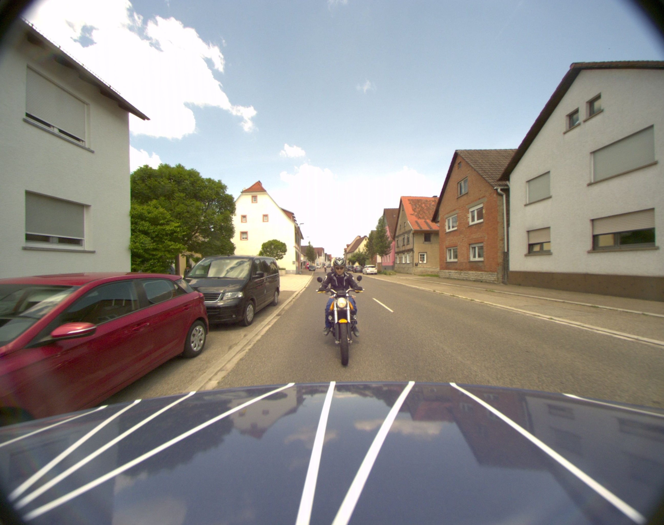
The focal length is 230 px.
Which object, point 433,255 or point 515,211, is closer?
point 515,211

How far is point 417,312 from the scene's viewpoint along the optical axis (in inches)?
314

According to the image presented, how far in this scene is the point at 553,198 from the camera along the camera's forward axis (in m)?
11.1

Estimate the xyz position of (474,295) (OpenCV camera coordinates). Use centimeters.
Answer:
(696, 150, 1154)

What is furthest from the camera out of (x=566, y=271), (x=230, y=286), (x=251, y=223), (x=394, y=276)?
(x=251, y=223)

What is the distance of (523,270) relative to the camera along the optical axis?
13.1 metres

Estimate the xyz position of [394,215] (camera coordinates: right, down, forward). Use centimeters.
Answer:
(1148, -920, 4380)

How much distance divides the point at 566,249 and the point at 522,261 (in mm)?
2619

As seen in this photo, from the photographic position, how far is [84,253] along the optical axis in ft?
22.9

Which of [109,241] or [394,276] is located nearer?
[109,241]

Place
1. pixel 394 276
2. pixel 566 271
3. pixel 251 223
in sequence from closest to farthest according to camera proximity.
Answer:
pixel 566 271
pixel 394 276
pixel 251 223

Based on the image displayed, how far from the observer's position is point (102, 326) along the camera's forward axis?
283cm

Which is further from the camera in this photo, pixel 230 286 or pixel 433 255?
pixel 433 255

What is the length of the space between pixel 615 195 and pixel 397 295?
8.97 metres

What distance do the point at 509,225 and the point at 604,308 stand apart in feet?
27.5

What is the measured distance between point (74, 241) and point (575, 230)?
18279 millimetres

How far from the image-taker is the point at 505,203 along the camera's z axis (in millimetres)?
14547

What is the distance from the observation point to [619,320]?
20.8 feet

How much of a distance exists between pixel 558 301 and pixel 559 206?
4.84 m

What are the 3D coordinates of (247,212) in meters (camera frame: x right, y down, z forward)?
(-13.69, -8.40, 37.25)

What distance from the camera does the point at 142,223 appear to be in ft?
31.8

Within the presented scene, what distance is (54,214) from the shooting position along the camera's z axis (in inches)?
247

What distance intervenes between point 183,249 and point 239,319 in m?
6.58
